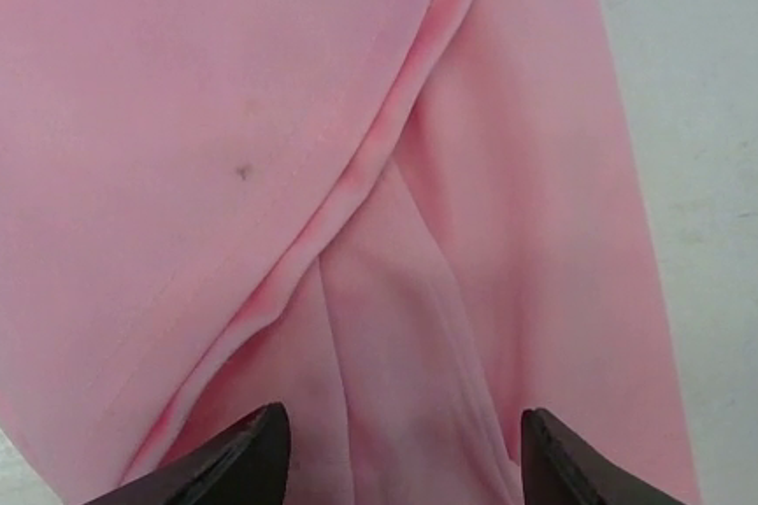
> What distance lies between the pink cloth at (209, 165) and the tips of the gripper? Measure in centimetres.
8.0cm
